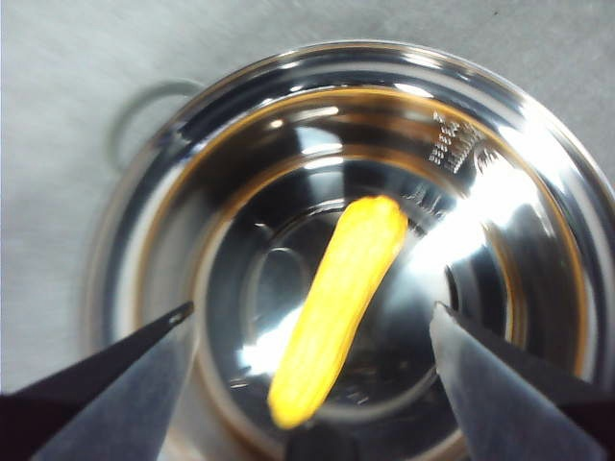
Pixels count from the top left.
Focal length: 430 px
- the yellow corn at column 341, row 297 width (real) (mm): 32
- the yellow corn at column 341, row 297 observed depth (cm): 23
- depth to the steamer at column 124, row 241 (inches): 8
